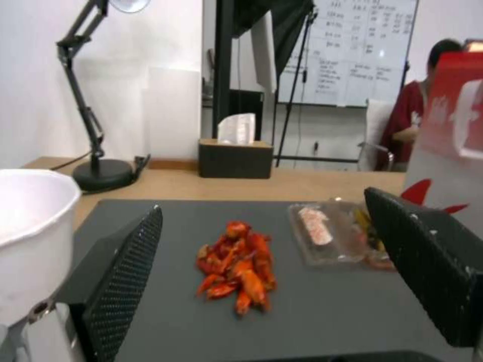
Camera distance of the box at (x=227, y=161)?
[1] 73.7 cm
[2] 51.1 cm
1
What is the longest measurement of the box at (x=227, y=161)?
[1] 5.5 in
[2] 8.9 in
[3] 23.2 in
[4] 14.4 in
2
